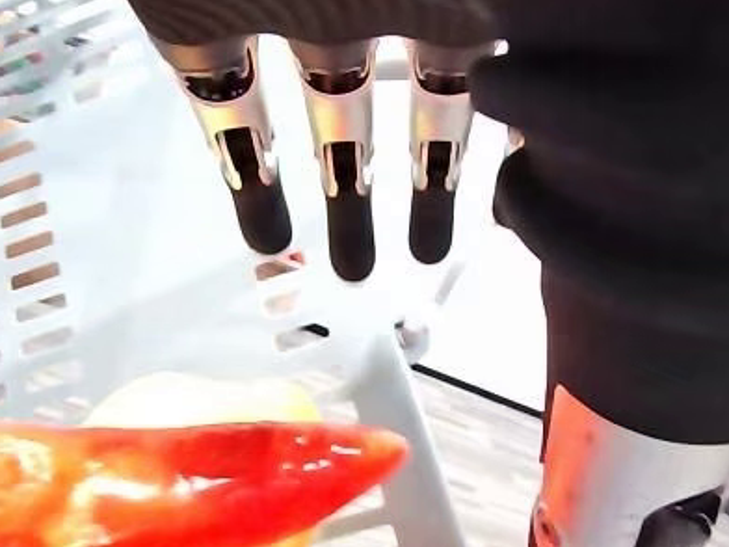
Operator: From where the camera stands, is the point at (292, 13) or the point at (82, 440) closer?
Robot: the point at (292, 13)
Operator: From where the camera stands, is the point at (253, 168) or the point at (99, 116) closer?
Robot: the point at (253, 168)
Operator: From where the camera stands, is the point at (116, 544) or the point at (677, 373) closer?
Robot: the point at (677, 373)
Operator: Judge whether the point at (233, 469) lies more than 6 centimetres away from the camera. Return a boolean.
Robot: true
Operator: what's the real distance the point at (82, 440) to the point at (233, 469)
(in centimeters)
Robot: 3.7 centimetres
Operator: What's the 3D distance the point at (292, 13) to the point at (677, 373)? (in centimeters)
Robot: 7.3 centimetres
